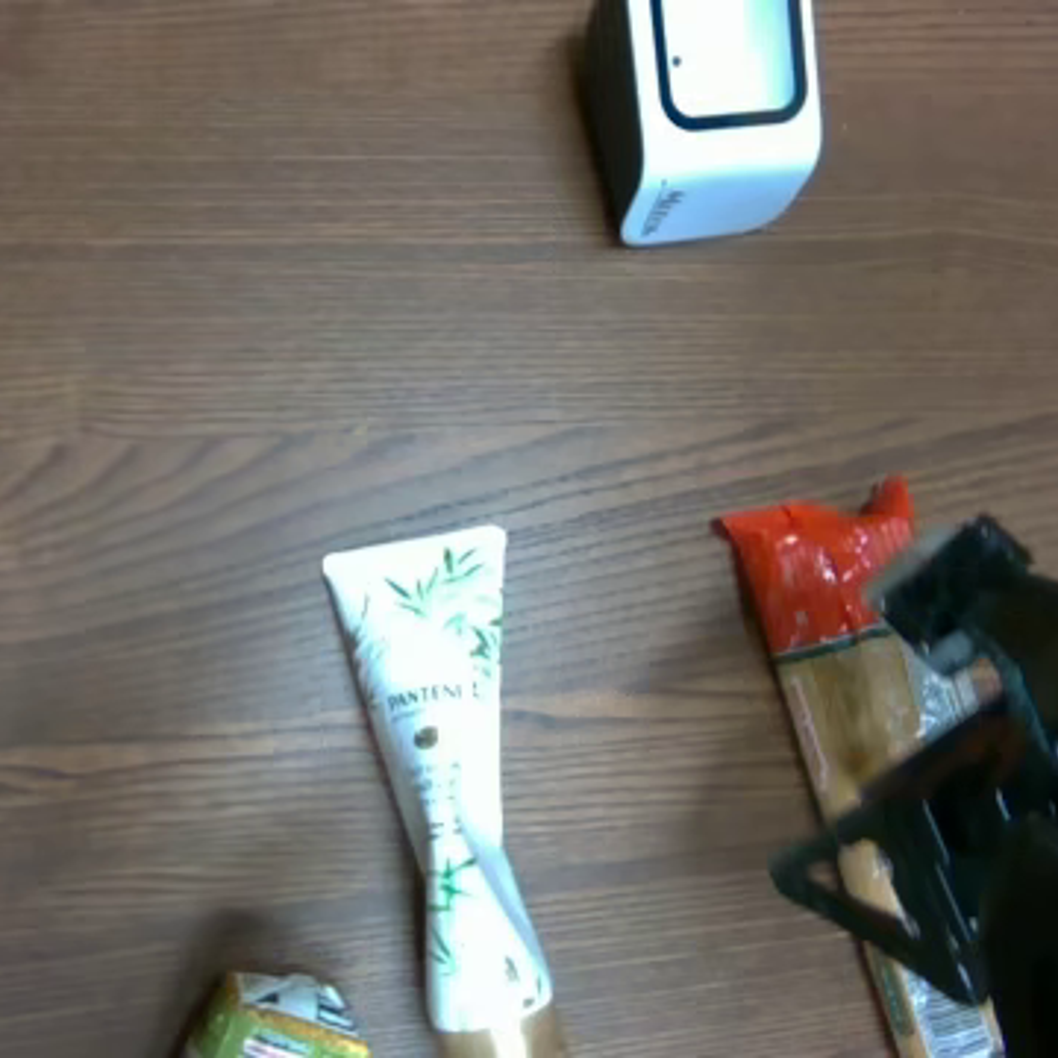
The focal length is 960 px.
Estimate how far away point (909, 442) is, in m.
0.480
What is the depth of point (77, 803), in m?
0.372
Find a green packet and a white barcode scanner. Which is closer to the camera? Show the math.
Green packet: at (274, 1015), depth ≈ 33.4 cm
White barcode scanner: at (700, 63), depth ≈ 41.2 cm
Compare the depths: 33.4 < 41.2
Closer to the camera: green packet
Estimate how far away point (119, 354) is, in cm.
41.0
